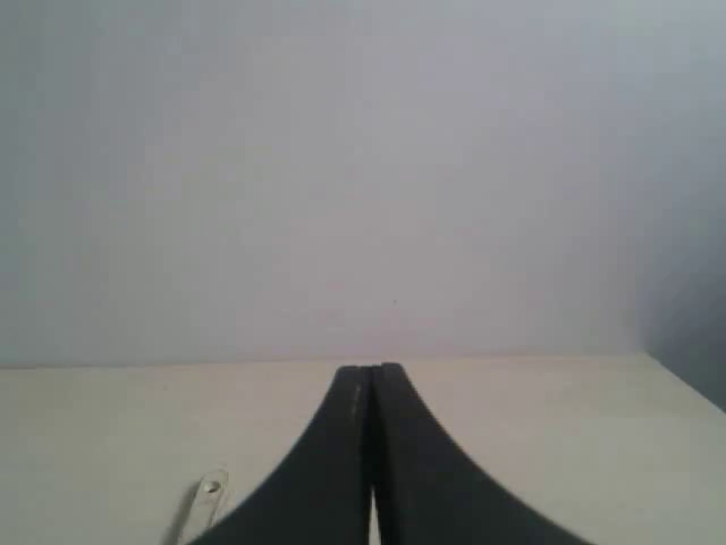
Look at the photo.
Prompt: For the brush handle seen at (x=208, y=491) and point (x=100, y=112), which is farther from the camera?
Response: point (x=100, y=112)

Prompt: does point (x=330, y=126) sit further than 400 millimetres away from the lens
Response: yes

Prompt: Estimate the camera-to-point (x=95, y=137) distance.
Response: 619 millimetres

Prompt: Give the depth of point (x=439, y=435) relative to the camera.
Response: 88 millimetres

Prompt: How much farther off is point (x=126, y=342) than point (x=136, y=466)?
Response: 190 millimetres

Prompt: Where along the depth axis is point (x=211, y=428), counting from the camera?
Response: 559 millimetres

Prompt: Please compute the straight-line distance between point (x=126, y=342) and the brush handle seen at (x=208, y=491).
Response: 293 millimetres

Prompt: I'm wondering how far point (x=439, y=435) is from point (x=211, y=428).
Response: 520 millimetres

